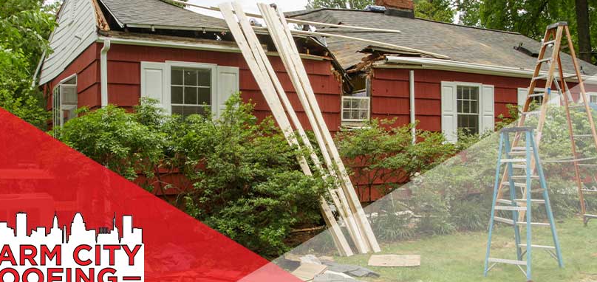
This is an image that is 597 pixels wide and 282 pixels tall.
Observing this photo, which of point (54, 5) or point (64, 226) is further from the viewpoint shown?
point (54, 5)

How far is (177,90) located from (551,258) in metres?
5.46

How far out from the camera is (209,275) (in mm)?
5383

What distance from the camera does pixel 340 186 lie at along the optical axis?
717 centimetres

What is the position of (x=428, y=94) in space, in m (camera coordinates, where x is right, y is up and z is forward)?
(2.55, 0.93, 10.70)

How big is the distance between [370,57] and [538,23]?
1473cm

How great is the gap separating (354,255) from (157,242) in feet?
8.13

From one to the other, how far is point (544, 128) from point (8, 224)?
28.5 feet

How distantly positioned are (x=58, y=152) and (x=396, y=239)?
455cm

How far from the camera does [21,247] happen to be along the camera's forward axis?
5560 mm

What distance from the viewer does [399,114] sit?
1041 cm

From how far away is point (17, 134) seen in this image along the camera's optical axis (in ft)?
25.6

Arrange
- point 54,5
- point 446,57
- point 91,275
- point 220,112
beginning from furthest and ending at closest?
point 54,5, point 446,57, point 220,112, point 91,275

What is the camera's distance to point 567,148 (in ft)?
30.5

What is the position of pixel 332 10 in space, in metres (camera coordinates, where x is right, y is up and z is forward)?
(0.89, 3.46, 14.31)

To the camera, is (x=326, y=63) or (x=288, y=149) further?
(x=326, y=63)

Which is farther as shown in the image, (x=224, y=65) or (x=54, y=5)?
(x=54, y=5)

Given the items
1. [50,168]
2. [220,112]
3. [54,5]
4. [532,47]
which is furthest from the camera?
[54,5]

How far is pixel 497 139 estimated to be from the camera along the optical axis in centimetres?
952

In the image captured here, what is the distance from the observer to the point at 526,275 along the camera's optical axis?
530 cm

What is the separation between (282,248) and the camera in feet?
21.3

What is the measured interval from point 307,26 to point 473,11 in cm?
1693

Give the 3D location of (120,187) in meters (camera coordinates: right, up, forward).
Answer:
(-2.19, -0.57, 6.62)
